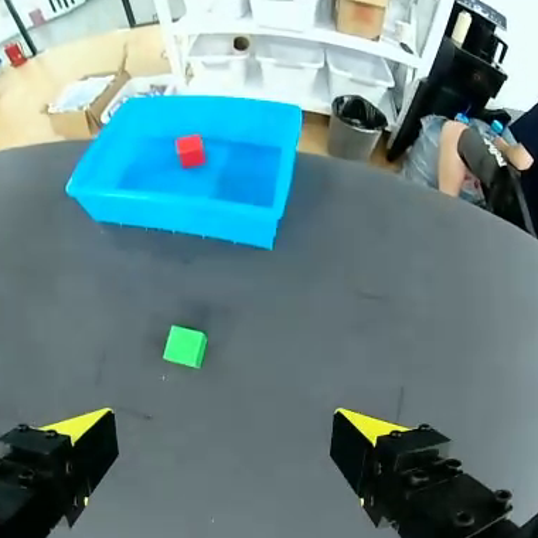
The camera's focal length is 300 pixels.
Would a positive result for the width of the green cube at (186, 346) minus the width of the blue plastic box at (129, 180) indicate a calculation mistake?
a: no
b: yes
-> b
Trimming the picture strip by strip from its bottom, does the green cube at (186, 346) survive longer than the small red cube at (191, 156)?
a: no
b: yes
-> a
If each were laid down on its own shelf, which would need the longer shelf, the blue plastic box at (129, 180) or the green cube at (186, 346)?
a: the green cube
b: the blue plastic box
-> b
